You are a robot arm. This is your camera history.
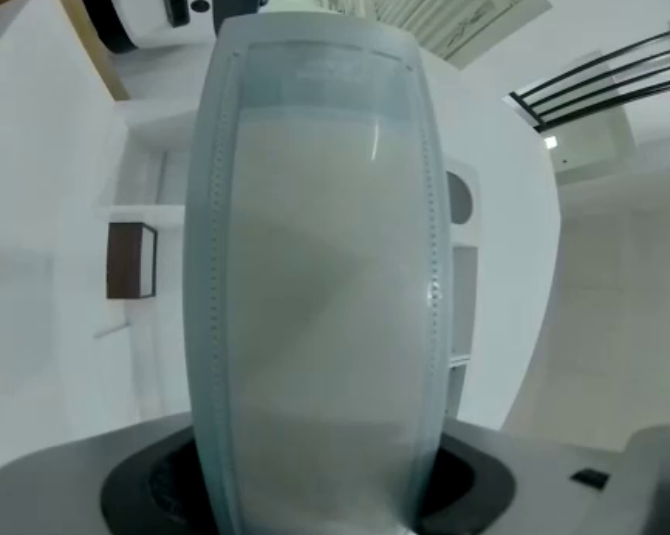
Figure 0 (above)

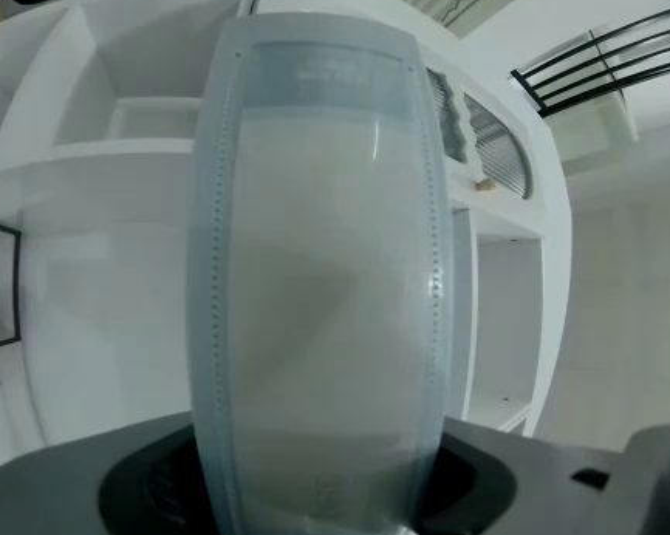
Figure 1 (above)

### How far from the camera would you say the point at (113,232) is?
294 mm from the camera.

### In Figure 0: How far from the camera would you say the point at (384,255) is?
Maybe 70 mm.

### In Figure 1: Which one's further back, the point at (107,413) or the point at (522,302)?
The point at (522,302) sits farther back.

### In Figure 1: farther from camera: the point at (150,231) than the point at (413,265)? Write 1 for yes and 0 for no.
1

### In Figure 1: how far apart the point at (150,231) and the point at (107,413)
My estimate is 346 mm.

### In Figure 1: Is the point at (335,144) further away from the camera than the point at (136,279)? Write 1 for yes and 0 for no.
0

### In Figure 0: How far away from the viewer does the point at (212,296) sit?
About 60 mm from the camera.

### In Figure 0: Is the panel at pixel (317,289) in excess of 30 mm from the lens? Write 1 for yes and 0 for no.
1

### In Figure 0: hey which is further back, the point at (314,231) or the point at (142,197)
The point at (142,197) is the farther one.

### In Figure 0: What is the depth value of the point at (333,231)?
The camera is 69 mm from the point at (333,231).

